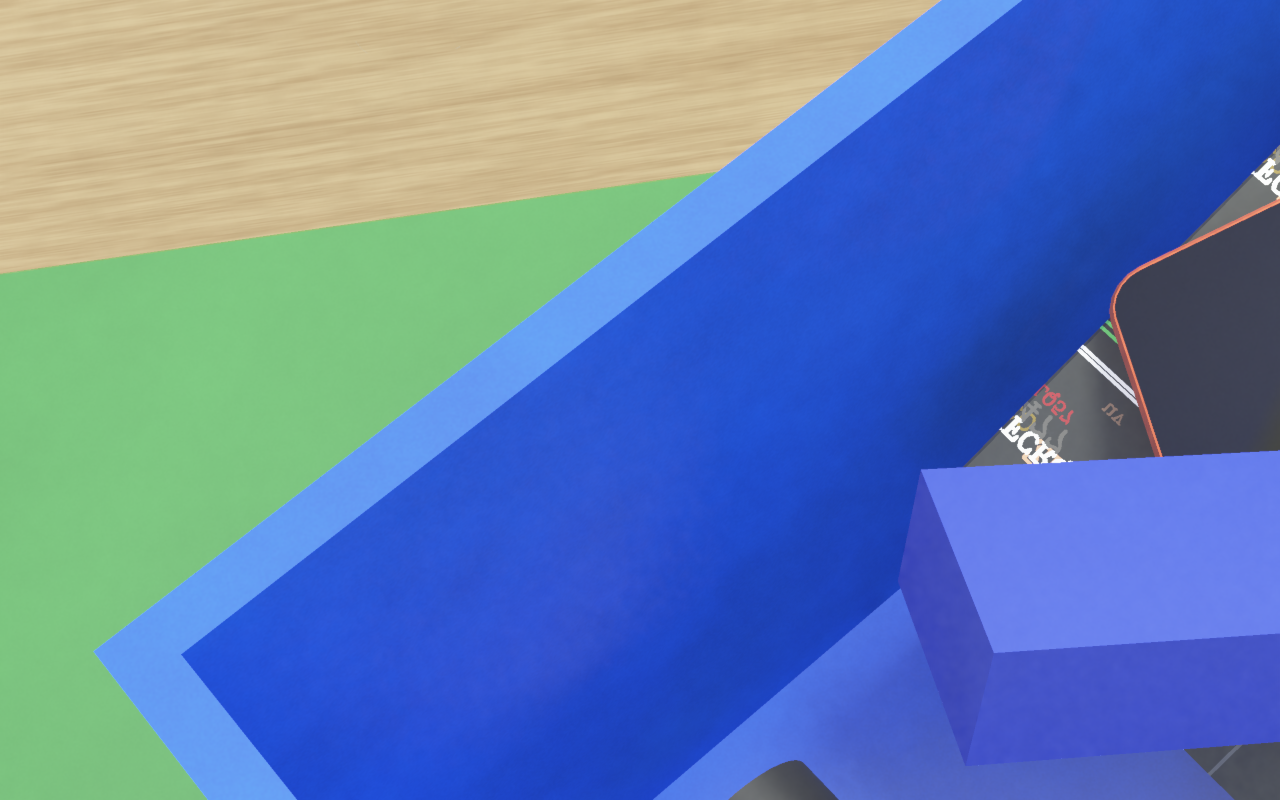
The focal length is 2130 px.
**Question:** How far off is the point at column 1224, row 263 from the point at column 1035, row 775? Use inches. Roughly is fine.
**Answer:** 6 inches

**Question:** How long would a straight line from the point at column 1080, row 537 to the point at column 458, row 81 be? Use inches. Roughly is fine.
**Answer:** 31 inches

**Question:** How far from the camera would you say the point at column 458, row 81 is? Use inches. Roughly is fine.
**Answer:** 45 inches

